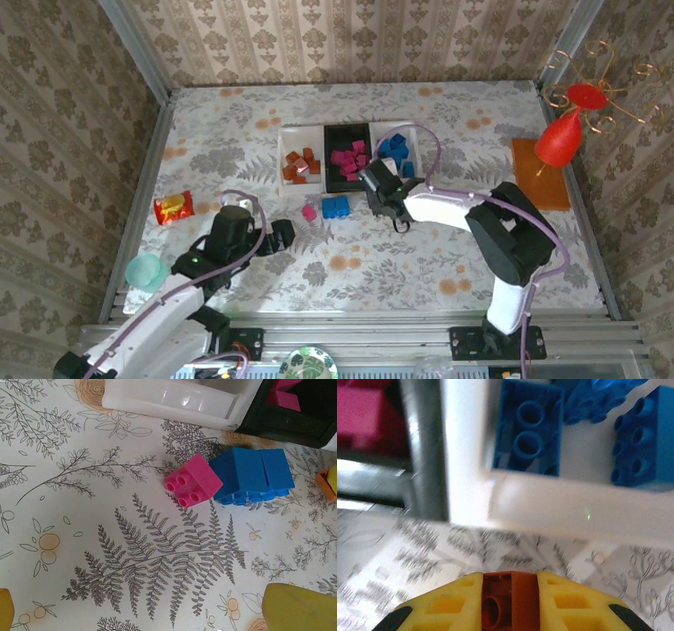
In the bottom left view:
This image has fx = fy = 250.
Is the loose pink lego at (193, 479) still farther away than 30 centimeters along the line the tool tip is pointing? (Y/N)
N

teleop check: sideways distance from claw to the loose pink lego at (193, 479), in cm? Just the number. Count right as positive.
4.2

